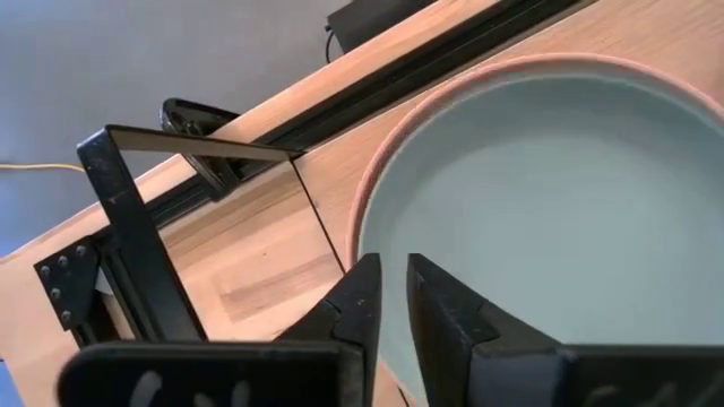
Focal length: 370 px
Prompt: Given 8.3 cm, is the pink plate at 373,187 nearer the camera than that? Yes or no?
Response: no

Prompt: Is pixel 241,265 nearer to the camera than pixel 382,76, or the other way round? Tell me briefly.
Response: Pixel 382,76.

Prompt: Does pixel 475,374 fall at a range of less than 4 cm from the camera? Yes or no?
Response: no

